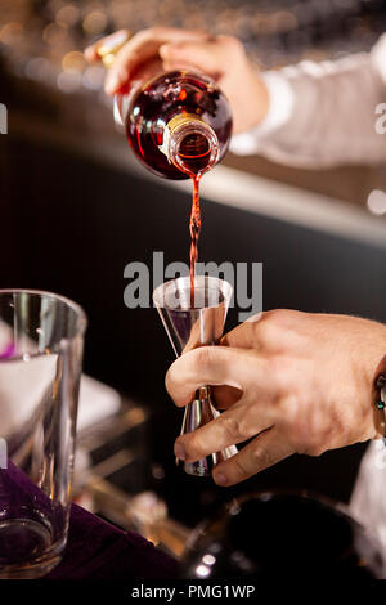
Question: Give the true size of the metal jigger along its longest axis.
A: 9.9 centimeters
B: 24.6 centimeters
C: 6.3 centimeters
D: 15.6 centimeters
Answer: A: 9.9 centimeters

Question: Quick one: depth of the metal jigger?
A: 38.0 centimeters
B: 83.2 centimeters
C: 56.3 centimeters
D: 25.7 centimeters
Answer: C: 56.3 centimeters

